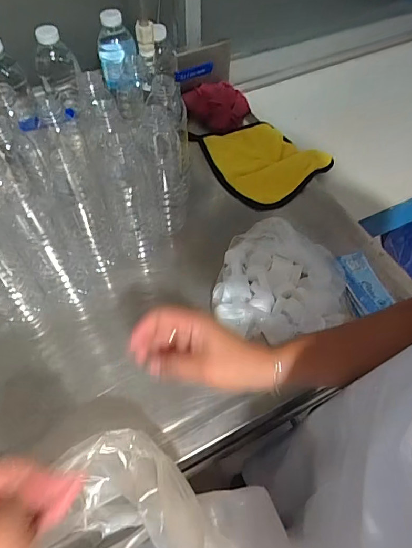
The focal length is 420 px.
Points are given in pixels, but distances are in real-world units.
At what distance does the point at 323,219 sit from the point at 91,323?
41.7 cm

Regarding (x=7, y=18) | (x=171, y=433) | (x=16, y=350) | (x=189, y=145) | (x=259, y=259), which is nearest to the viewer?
(x=171, y=433)

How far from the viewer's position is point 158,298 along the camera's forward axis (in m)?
0.594

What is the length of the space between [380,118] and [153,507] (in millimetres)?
954

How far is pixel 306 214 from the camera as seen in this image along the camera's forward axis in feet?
2.360

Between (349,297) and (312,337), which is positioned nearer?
(312,337)

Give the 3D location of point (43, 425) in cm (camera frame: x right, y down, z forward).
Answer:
(-19.1, 18.0, 49.6)

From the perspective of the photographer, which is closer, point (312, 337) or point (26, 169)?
point (312, 337)

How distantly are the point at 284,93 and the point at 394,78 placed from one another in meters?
0.274

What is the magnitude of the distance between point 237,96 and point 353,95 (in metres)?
0.343

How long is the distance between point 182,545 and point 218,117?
0.681 m

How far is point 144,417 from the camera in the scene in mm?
503

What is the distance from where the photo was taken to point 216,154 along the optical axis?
74.4 cm

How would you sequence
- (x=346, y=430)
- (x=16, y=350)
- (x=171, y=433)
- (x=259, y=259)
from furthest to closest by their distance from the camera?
(x=259, y=259) > (x=16, y=350) > (x=171, y=433) > (x=346, y=430)

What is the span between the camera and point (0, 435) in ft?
1.624

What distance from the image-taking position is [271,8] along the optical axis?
3.227 ft

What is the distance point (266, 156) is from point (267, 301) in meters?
0.302

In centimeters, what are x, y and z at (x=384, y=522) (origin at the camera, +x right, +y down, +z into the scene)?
(10.3, 14.3, 24.1)

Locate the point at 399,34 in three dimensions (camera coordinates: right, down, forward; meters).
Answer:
(0.459, -0.571, 0.999)

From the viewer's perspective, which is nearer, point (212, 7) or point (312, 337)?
point (312, 337)

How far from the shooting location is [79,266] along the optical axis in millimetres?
591

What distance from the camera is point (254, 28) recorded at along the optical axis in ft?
3.337

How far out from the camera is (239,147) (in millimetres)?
749
